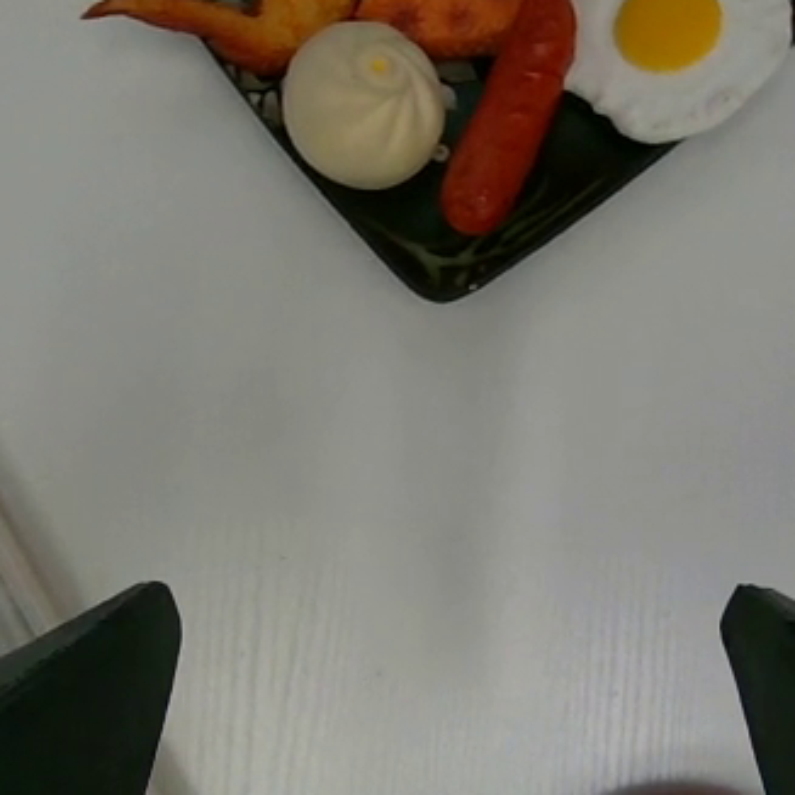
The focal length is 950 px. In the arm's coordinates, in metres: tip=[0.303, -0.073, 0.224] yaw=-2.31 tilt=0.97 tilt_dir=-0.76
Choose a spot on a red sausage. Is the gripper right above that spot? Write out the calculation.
Red sausage: pixel (497, 154)
Spot straight below the gripper: (446, 600)
Error right in the image ≈ 0.017 m
Error up in the image ≈ 0.160 m
Image right, in the arm's axes = (cos(yaw), sin(yaw)) = (cos(-2.31), sin(-2.31)) = (-0.674, -0.739)
Image up, in the arm's axes = (-sin(yaw), cos(yaw)) = (0.739, -0.674)
Move = error right * image right + error up * image up = 0.017 * (-0.674, -0.739) + 0.160 * (0.739, -0.674) = (0.107, -0.120) m
Target = tip + move = (0.303, -0.073) + (0.107, -0.120) = (0.410, -0.193) m
Length of the move = sqrt(0.107^2 + (-0.120)^2) = 0.161 m
Lined up (within 0.02 m)? 0.161 >= 0.02, so no
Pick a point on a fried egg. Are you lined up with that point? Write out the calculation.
Fried egg: pixel (679, 10)
Spot straight below the gripper: (446, 600)
Error right in the image ≈ 0.085 m
Error up in the image ≈ 0.221 m
Image right, in the arm's axes = (cos(yaw), sin(yaw)) = (cos(-2.31), sin(-2.31)) = (-0.674, -0.739)
Image up, in the arm's axes = (-sin(yaw), cos(yaw)) = (0.739, -0.674)
Move = error right * image right + error up * image up = 0.085 * (-0.674, -0.739) + 0.221 * (0.739, -0.674) = (0.106, -0.212) m
Target = tip + move = (0.303, -0.073) + (0.106, -0.212) = (0.409, -0.285) m
Length of the move = sqrt(0.106^2 + (-0.212)^2) = 0.237 m
Lined up (within 0.02 m)? 0.237 >= 0.02, so no
